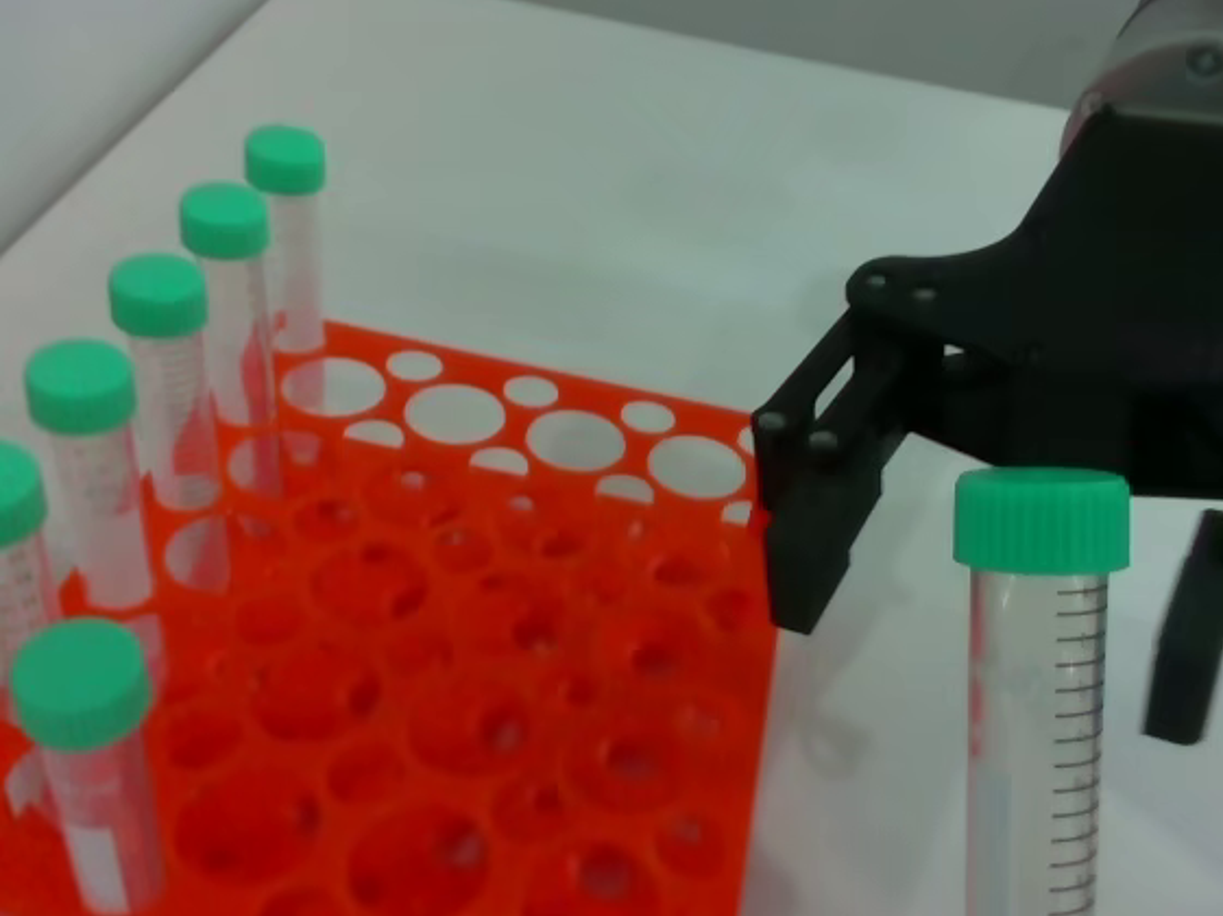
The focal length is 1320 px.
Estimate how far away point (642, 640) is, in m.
0.353
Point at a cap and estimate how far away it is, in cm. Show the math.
Position in the image: (79, 677)
Edge pixels: (81, 620), (81, 751)
Size in pixels = 751 - 620 = 131 px
Actual size ≈ 2.3 cm
Depth = focal length × actual size / size in pixels = 1320 × 2.3 / 131 = 23.2 cm
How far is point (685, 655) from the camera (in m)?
0.347
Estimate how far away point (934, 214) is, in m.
0.642
